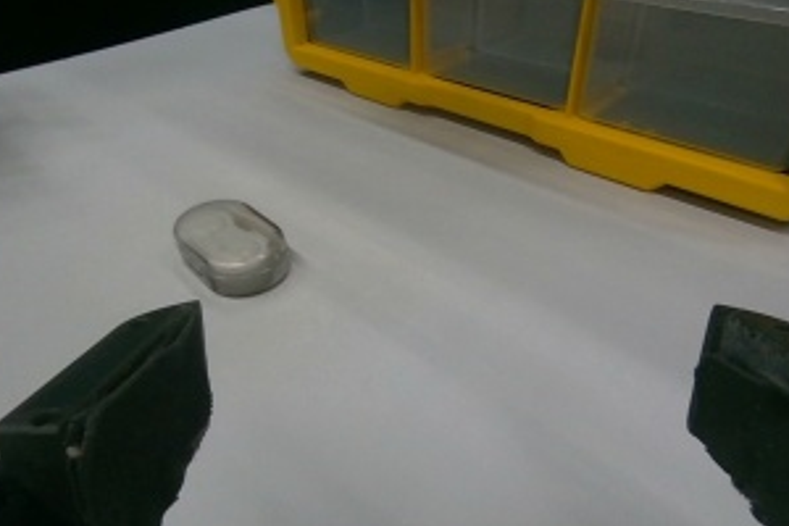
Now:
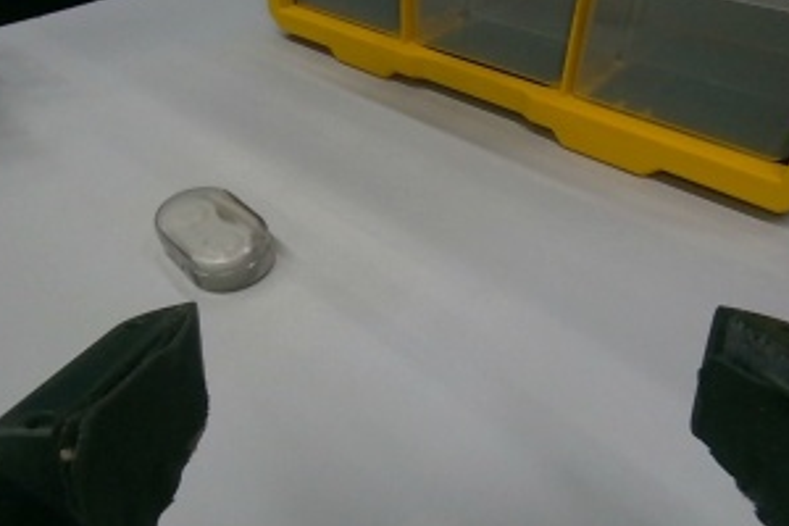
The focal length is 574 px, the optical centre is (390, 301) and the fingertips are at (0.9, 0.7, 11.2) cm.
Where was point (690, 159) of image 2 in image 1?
[695, 171]
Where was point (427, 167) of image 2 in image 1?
[438, 184]
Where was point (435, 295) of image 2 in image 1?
[447, 300]
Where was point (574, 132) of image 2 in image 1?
[581, 151]
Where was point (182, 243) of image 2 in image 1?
[201, 248]
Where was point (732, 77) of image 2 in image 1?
[731, 93]
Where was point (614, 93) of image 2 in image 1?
[618, 114]
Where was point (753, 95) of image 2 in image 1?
[753, 110]
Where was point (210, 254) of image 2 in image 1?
[228, 258]
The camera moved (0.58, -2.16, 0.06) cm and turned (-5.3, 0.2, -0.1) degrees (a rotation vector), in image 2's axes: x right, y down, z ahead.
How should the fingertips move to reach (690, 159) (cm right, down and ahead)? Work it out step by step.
In image 1: (695, 171)
Lens distortion: small
Corrected for the turn = (695, 171) rotated by (5.3, -0.2, 0.1) degrees = (701, 115)
Shift in y = 115 - 159 = -44 px
Pixels from centre = 115 - 301 = -186 px
Depth = (focal length × move down - pixels from centre × move ahead) / shift = (574 × (-2.16) - (-186) × 0.06) / (-44) = (-1239.84 - (-11.16)) / (-44) = -1228.68 / (-44) = 27.9 cm
Right of the camera = (x - centre x) × depth / focal length = (690 - 390) × 27.9 / 574 = 14.6 cm
Down from the camera = (y - centre y) × depth / focal length = (159 - 301) × 27.9 / 574 = -6.9 cm
From the fingertips = (right, down, depth) - fingertips = (14.6, -6.9, 27.9) - (0.9, 0.7, 11.2) = (13.7, -7.6, 16.7) cm
Between the fingers? no
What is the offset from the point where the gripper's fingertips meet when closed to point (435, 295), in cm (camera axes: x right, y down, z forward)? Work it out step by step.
In image 1: (447, 300)
Lens distortion: small
Corrected for the turn = (447, 300) rotated by (5.3, -0.2, 0.1) degrees = (445, 247)
Shift in y = 247 - 295 = -48 px
Pixels from centre = 247 - 301 = -54 px
Depth = (focal length × move down - pixels from centre × move ahead) / shift = (574 × (-2.16) - (-54) × 0.06) / (-48) = (-1239.84 - (-3.24)) / (-48) = -1236.6 / (-48) = 25.8 cm
Right of the camera = (x - centre x) × depth / focal length = (435 - 390) × 25.8 / 574 = 2.0 cm
Down from the camera = (y - centre y) × depth / focal length = (295 - 301) × 25.8 / 574 = -0.3 cm
From the fingertips = (right, down, depth) - fingertips = (2.0, -0.3, 25.8) - (0.9, 0.7, 11.2) = (1.1, -1.0, 14.6) cm
Between the fingers? no
